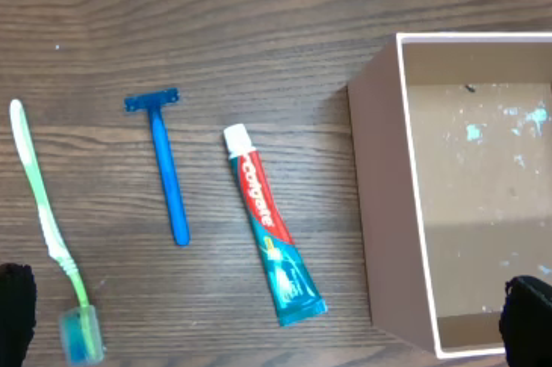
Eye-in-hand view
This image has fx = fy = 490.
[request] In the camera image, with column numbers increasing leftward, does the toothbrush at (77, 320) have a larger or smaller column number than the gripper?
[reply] larger
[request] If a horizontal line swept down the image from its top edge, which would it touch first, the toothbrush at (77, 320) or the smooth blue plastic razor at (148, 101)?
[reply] the smooth blue plastic razor
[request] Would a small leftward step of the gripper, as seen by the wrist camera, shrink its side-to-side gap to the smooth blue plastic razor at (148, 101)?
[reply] yes
